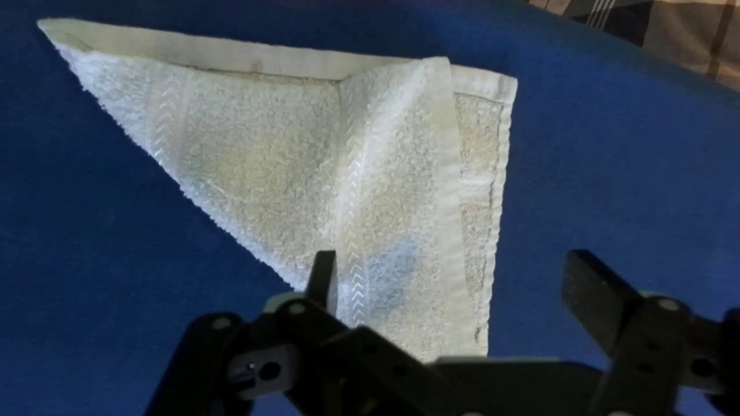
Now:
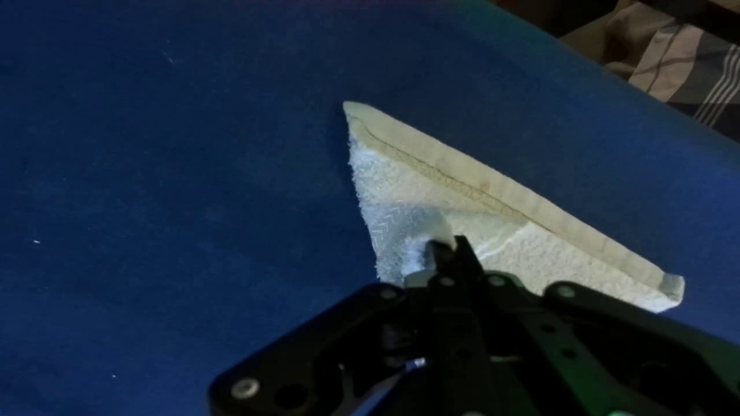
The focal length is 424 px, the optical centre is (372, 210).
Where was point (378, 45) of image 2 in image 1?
out of view
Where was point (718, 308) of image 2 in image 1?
[579, 197]
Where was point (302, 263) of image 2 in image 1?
[116, 229]
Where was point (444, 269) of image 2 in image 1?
on the gripper
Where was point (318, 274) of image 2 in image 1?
[138, 238]
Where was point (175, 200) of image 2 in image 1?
out of view
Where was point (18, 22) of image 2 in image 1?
out of view
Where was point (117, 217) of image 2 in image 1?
out of view
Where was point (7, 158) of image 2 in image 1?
out of view
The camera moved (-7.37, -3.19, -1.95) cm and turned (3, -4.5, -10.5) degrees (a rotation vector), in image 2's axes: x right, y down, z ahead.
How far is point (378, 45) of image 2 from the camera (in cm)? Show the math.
Same point in image 1: out of view, so can't triangulate
Estimated depth ~ 23.1 cm
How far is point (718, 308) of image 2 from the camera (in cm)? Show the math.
Same point in image 1: (579, 197)
Lens distortion: small
Corrected for the turn = (579, 197) rotated by (-3, 4.5, 10.5) degrees = (619, 262)
Shift in x = 619 - 718 = -99 px
Pixels from centre = 619 - 372 = 247 px
Depth = (focal length * move right - pixels from centre * move ahead) / shift = (424 * (-7.37) - 247 * (-1.95)) / (-99) = (-3124.88 - (-481.65)) / (-99) = -2643.23 / (-99) = 26.7 cm
